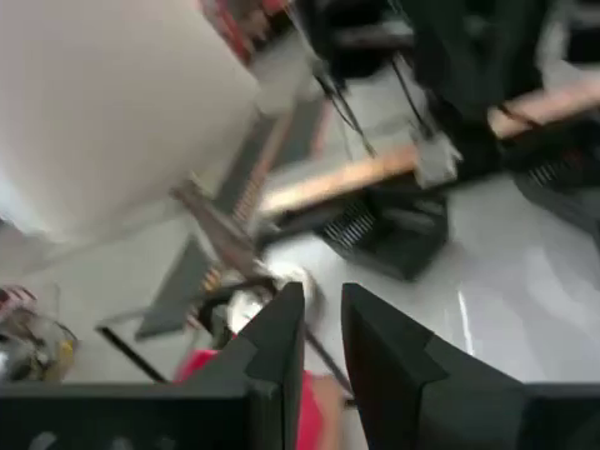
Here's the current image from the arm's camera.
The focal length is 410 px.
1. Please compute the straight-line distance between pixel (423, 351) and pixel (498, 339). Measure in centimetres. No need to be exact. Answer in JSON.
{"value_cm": 36}
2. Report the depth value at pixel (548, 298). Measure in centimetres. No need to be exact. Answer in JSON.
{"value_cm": 38}
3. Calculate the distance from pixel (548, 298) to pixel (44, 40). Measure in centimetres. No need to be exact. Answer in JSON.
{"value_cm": 46}
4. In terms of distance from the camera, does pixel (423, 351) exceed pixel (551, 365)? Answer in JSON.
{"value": false}
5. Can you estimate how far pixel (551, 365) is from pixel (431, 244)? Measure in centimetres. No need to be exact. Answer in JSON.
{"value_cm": 17}
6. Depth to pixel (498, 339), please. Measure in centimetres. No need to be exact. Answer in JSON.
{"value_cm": 37}
